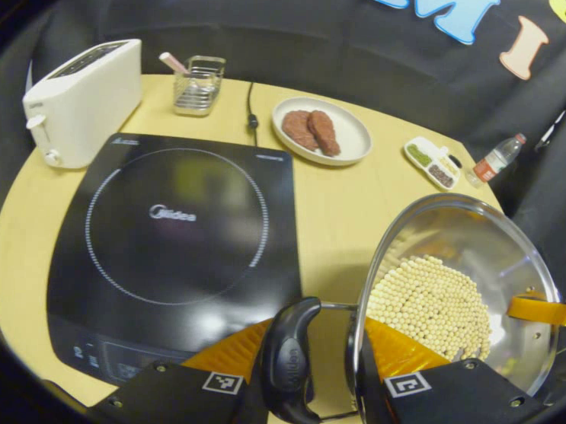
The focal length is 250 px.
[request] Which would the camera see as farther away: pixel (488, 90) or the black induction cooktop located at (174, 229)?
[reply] Pixel (488, 90)
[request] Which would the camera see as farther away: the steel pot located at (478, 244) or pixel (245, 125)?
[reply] Pixel (245, 125)
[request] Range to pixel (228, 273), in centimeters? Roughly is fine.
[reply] 24 cm
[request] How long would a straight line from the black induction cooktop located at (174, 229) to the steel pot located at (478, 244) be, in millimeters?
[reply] 337 mm
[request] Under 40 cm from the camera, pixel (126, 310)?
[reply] Yes
